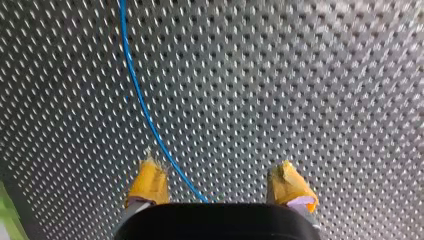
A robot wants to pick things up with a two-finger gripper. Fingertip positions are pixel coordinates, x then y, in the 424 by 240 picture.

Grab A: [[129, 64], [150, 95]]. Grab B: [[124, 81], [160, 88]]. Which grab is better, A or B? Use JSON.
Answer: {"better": "B", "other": "too_narrow"}

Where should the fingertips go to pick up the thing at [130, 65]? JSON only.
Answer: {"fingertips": [[124, 79], [155, 80]]}

